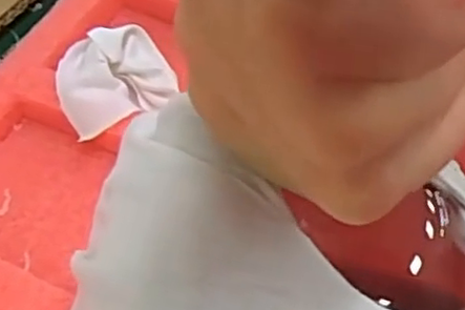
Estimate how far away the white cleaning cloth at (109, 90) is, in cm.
24.6
